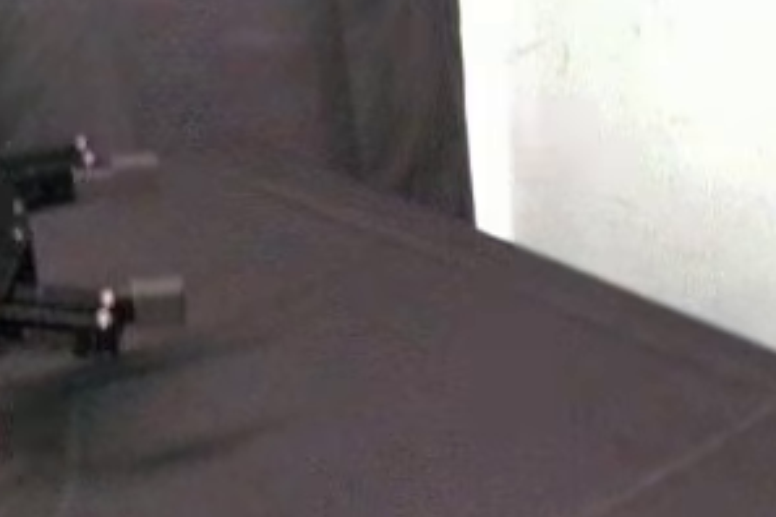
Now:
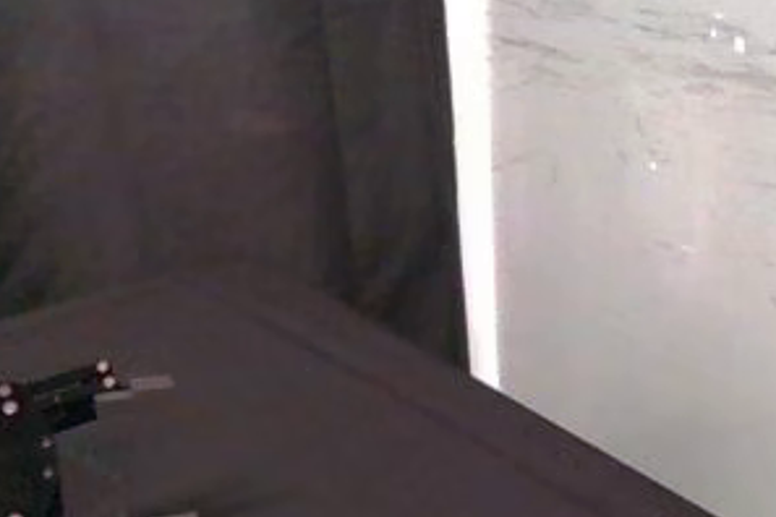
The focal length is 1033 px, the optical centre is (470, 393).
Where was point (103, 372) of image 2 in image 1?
[82, 148]
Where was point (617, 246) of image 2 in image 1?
[632, 129]
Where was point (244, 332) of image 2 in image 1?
[242, 201]
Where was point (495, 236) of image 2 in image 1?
[504, 135]
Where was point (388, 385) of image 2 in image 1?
[394, 239]
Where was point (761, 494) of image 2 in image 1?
out of view
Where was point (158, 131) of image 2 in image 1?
[150, 2]
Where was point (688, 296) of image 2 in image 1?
[707, 173]
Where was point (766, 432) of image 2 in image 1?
out of view
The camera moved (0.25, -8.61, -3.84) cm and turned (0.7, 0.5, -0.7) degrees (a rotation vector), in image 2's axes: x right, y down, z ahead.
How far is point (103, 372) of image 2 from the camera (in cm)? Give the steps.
In image 1: (82, 148)
Lens distortion: small
Corrected for the turn = (82, 148) rotated by (-0.7, -0.5, 0.7) degrees = (76, 156)
Parallax in y = 156 - 372 = -216 px
Pixels from centre = 156 - 393 = -237 px
Depth = (focal length * move down - pixels from centre * move ahead) / parallax = (1033 * (-8.61) - (-237) * (-3.84)) / (-216) = (-8894.13 - 910.08) / (-216) = -9804.21 / (-216) = 45.4 cm
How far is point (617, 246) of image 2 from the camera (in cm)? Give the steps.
In image 1: (632, 129)
Lens distortion: small
Corrected for the turn = (632, 129) rotated by (-0.7, -0.5, 0.7) degrees = (625, 145)
Parallax in y = 145 - 246 = -101 px
Pixels from centre = 145 - 393 = -248 px
Depth = (focal length * move down - pixels from centre * move ahead) / parallax = (1033 * (-8.61) - (-248) * (-3.84)) / (-101) = (-8894.13 - 952.32) / (-101) = -9846.45 / (-101) = 97.5 cm
